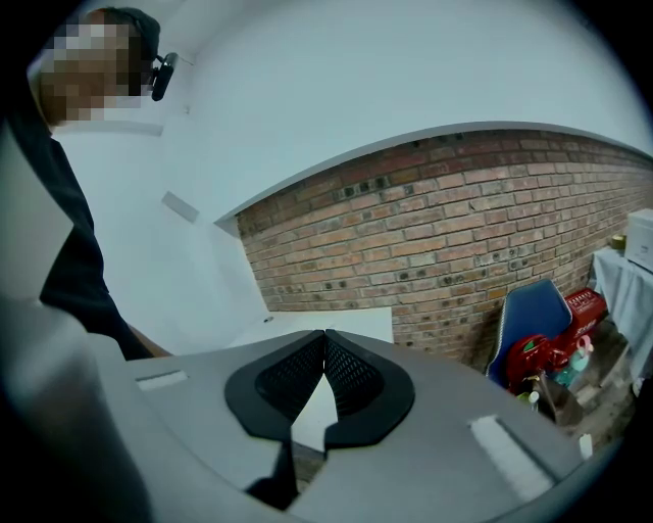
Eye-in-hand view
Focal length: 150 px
the spot at (225, 158) depth estimate = 23.7 inches
the spot at (352, 374)-the spot at (264, 155) closer to camera = the spot at (352, 374)
viewer distance to the spot at (420, 320) = 26.2 inches
the spot at (333, 193) to the spot at (420, 320) dist = 29.1 inches
